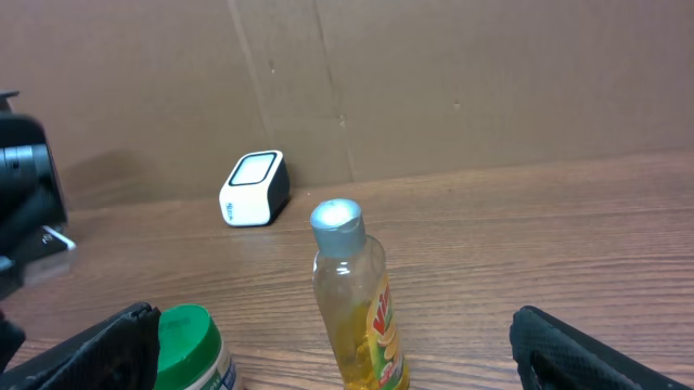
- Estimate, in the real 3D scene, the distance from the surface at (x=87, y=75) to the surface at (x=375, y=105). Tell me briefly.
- They're about 22.9 inches apart.
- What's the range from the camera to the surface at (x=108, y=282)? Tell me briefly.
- Depth: 20.2 inches.
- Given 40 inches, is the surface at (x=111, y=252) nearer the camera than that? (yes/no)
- Yes.
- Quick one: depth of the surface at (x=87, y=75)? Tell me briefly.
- Around 27.4 inches.
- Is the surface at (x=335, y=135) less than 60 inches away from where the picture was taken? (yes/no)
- Yes.
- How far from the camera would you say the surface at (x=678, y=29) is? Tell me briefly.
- Estimated at 18.0 inches.
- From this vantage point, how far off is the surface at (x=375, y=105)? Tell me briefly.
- About 23.3 inches from the camera.
